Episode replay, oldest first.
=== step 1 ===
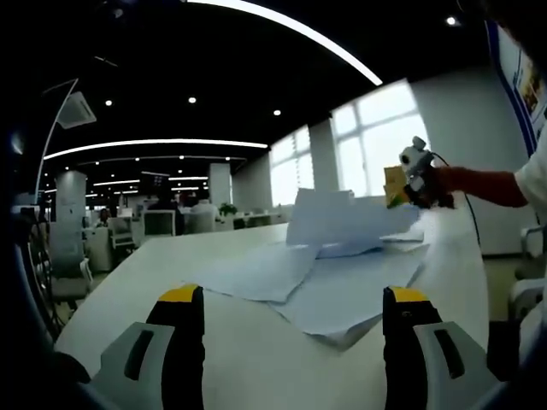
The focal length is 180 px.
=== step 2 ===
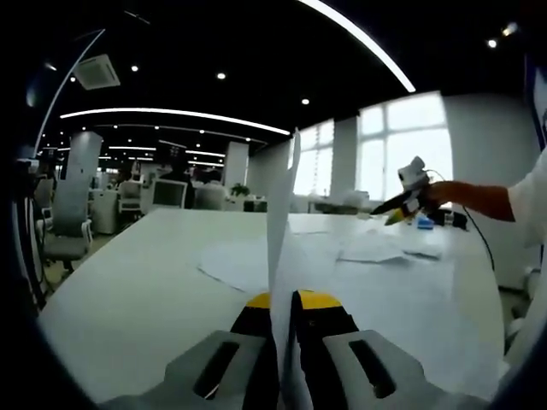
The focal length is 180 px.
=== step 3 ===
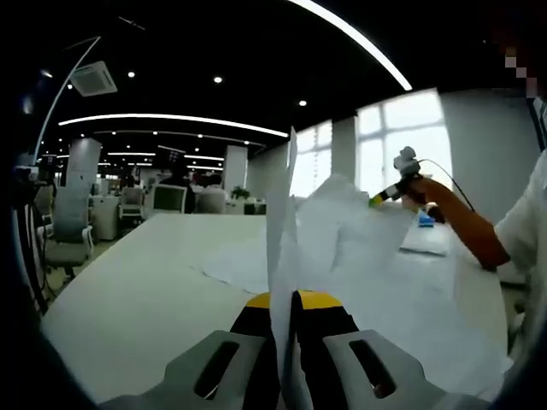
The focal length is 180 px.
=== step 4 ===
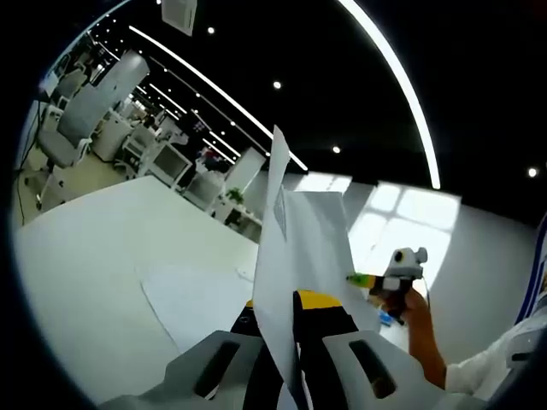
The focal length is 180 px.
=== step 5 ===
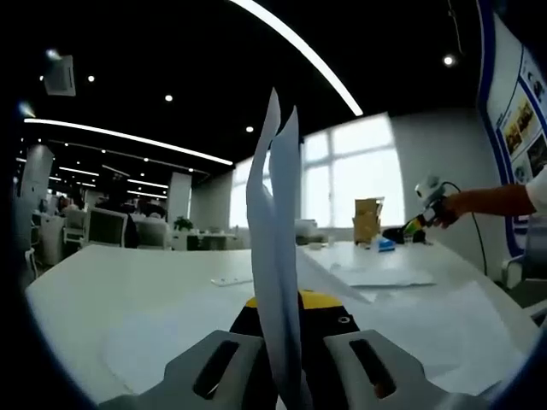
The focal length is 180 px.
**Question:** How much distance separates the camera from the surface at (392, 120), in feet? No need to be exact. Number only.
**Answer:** 8

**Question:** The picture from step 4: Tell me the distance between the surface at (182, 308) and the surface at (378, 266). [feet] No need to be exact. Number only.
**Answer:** 9

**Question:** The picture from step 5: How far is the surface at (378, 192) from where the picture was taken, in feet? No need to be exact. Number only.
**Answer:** 8

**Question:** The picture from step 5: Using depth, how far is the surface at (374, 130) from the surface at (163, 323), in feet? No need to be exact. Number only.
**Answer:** 10

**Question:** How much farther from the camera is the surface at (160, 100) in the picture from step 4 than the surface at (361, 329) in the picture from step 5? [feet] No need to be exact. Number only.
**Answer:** 15

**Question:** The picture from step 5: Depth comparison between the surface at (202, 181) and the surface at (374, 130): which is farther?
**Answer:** surface at (202, 181)

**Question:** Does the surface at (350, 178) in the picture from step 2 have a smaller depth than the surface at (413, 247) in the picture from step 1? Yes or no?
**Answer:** no

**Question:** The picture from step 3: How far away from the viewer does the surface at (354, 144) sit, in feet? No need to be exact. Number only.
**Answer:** 10

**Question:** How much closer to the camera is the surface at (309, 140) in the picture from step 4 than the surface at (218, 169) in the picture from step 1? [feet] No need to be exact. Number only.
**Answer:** 5

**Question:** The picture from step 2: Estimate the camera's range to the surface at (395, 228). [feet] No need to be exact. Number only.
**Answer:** 3

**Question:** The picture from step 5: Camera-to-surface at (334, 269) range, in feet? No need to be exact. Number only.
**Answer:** 2

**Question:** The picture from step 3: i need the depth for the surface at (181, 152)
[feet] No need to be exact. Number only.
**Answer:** 8

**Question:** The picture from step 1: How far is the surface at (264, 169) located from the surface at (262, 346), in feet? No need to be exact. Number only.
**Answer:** 18

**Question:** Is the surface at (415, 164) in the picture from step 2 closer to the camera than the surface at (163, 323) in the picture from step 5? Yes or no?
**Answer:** no

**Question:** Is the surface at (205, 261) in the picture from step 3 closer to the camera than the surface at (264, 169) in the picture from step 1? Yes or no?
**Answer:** yes

